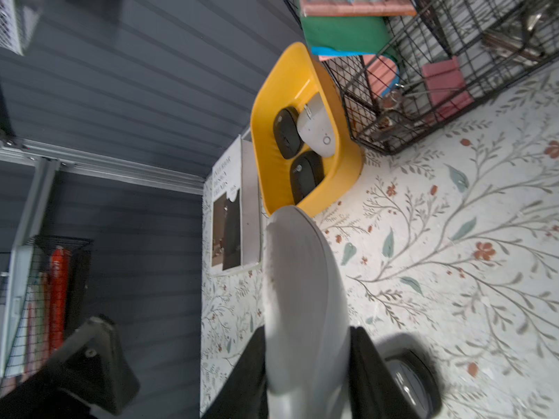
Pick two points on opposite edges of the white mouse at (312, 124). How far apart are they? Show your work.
Physical size ≈ 8.4 cm
Endpoints: (305, 105), (326, 157)
Size in the image = √((326 - 305)² + (157 - 105)²) = 56 px
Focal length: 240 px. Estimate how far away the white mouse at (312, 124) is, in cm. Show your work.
Distance = focal length · physical size / size in the image = 240 · 8.4 / 56 = 36.0 cm
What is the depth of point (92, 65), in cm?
43.2
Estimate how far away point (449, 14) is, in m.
0.256
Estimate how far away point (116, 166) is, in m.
0.670
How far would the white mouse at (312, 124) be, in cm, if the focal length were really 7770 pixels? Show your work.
Distance = focal length · physical size / size in the image = 7770 · 8.4 / 56 = 1165.5 cm
